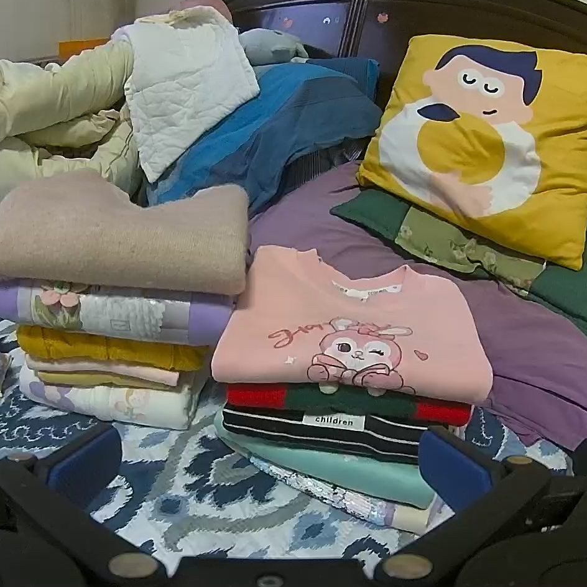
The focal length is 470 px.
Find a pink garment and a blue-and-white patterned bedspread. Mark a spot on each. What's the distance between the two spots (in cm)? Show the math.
Pink garment: at (401, 330), depth ≈ 35.5 cm
Blue-and-white patterned bedspread: at (180, 496), depth ≈ 38.1 cm
Difference in the image plane ≈ 23.2 cm
Depth difference = 38.1 - 35.5 = 2.6 cm
Total distance = √(difference in the image plane² + depth difference²) = √(23.2² + 2.6²) = 23.3 cm
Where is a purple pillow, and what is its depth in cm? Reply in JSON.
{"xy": [564, 389], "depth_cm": 42.3}
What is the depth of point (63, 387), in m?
0.448
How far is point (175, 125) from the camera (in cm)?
82.6
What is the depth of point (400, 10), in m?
0.760
